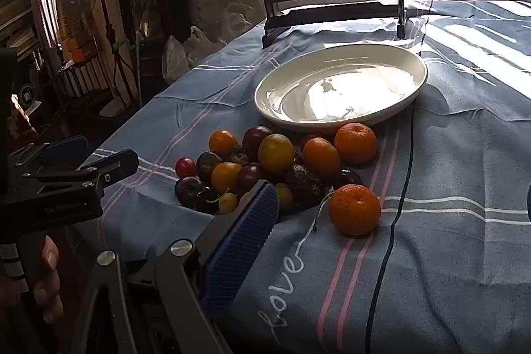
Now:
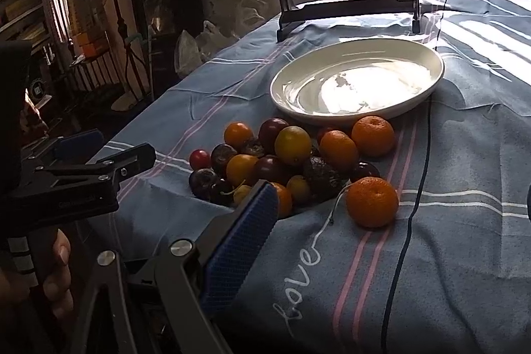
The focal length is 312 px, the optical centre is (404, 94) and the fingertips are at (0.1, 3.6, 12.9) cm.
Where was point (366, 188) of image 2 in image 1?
[348, 196]
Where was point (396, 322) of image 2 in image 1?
[379, 329]
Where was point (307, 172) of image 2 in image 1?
[290, 180]
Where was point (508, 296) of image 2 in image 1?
[491, 303]
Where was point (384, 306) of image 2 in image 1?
[367, 313]
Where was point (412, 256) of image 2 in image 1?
[394, 264]
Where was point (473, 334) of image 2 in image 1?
[456, 341]
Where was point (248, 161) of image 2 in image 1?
[233, 169]
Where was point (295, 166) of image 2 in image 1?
[278, 174]
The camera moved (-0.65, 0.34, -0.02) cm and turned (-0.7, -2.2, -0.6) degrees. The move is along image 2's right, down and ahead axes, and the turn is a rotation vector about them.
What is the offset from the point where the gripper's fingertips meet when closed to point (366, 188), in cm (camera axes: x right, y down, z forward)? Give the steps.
Same point in image 1: (348, 196)
Lens distortion: small
Corrected for the turn = (348, 196) rotated by (0.7, 2.2, 0.6) degrees = (359, 191)
Disparity in x = 359 - 366 = -7 px, too small to triangulate
Depth ~ 24.7 cm
Right of the camera ~ -3.1 cm
Down from the camera ~ 7.7 cm
Offset = (right, down, depth) - fingertips = (-3.1, 7.7, 24.7) - (0.1, 3.6, 12.9) = (-3.2, 4.1, 11.8) cm
Would the fingertips close on that exact spot? no
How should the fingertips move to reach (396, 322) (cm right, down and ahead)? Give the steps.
Same point in image 1: (379, 329)
Lens distortion: too large to triangulate
Depth ~ 16.4 cm
Right of the camera ~ -0.5 cm
Down from the camera ~ 14.9 cm
Offset = (right, down, depth) - fingertips = (-0.5, 14.9, 16.4) - (0.1, 3.6, 12.9) = (-0.6, 11.3, 3.5) cm
Would the fingertips close on that exact spot? no
